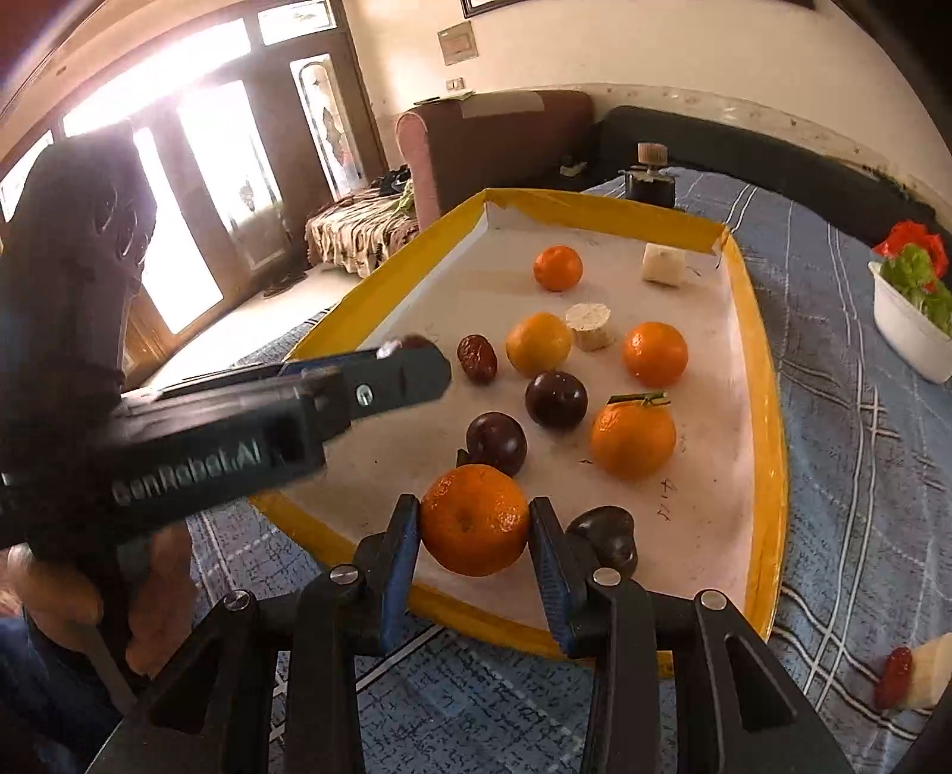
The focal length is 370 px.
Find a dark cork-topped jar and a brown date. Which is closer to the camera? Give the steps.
Dark cork-topped jar: at (652, 176), depth ≈ 29.5 cm
Brown date: at (476, 358), depth ≈ 18.9 cm
Compare the depths: 18.9 < 29.5
Answer: brown date
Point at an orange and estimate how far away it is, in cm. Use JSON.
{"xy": [475, 518], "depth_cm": 10.4}
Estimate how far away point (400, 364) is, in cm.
11.7
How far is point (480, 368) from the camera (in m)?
0.187
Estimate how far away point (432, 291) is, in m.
0.263
